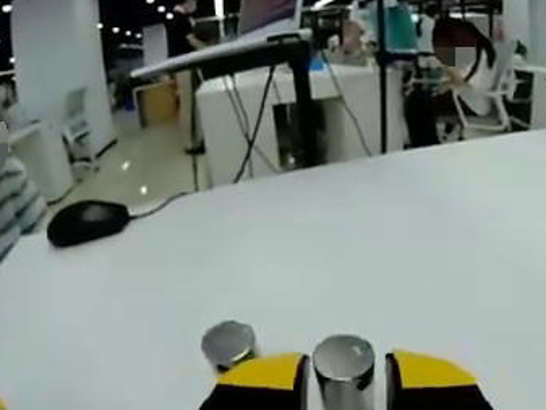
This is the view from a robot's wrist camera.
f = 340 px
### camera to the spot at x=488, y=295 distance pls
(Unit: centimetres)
About 18.3 cm

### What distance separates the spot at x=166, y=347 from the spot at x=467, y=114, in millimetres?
About 2124 mm

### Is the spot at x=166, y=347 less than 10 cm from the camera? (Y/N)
N

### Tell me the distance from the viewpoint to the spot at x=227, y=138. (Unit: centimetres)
About 195.0 cm

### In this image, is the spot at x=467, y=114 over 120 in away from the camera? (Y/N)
N

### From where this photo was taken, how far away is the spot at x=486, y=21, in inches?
About 167.2 in

